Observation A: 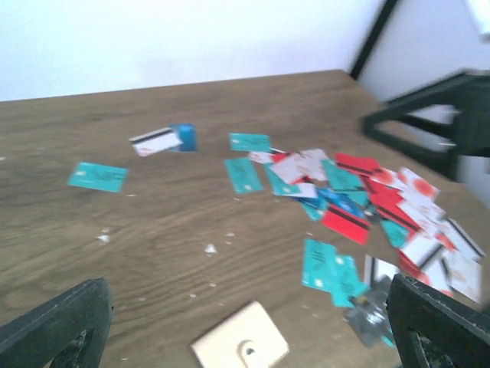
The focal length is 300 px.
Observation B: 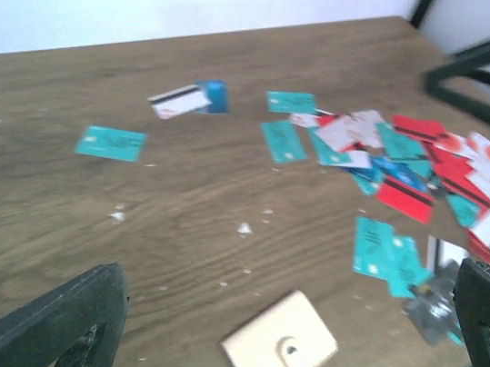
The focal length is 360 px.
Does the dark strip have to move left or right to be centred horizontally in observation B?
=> Left.
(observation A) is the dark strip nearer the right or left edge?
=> Right.
